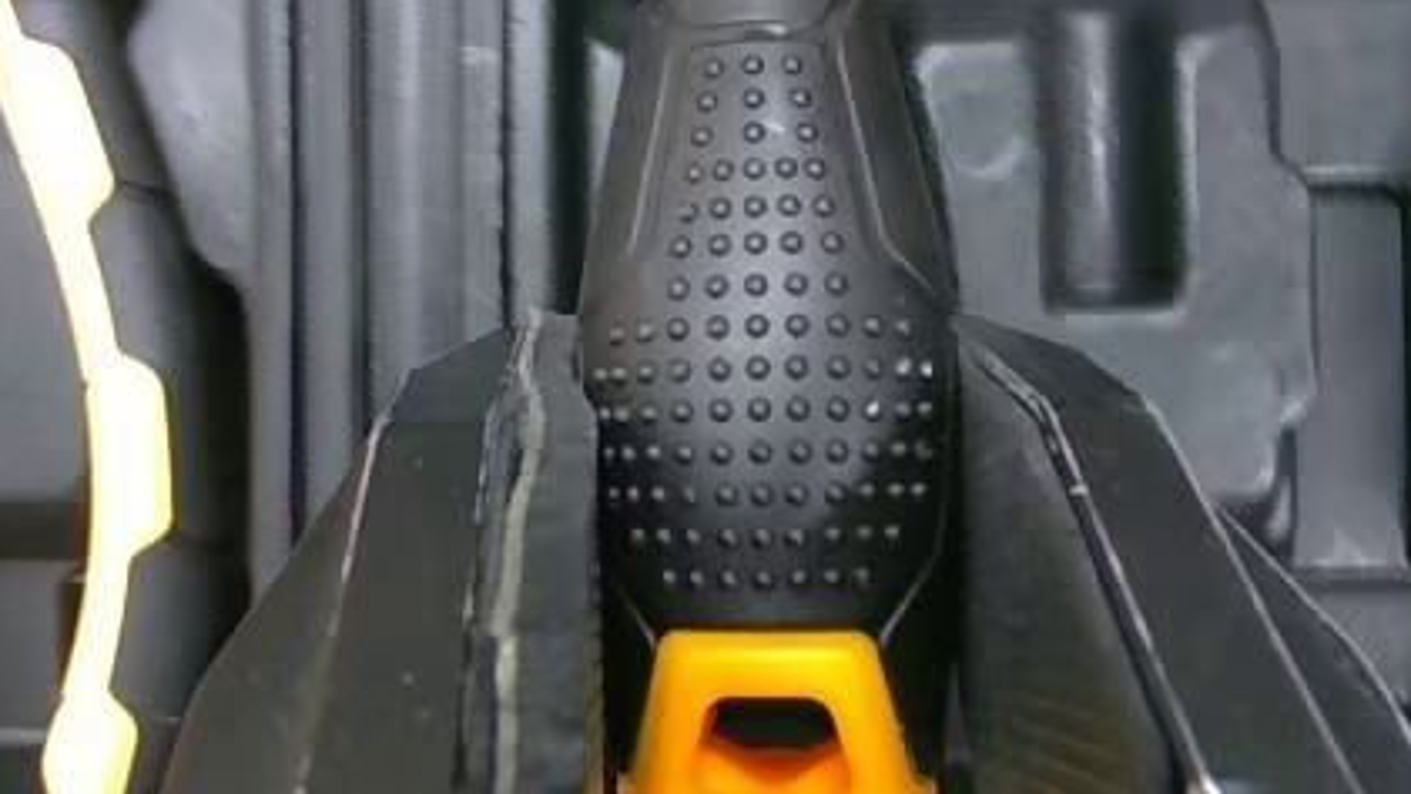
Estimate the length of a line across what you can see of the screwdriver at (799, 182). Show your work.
Physical size ~ 2.2 cm
Opposite edges: (601, 182), (926, 182)
Apparent size = 926 - 601 = 325 px
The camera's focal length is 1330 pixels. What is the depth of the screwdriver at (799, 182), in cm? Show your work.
Depth = focal length * physical size / apparent size = 1330 * 2.2 / 325 = 9.0 cm
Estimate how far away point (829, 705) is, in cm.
7.9
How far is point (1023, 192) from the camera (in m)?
0.108
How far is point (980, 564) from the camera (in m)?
0.079
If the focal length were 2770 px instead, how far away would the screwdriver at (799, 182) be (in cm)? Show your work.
Depth = focal length * physical size / apparent size = 2770 * 2.2 / 325 = 18.8 cm
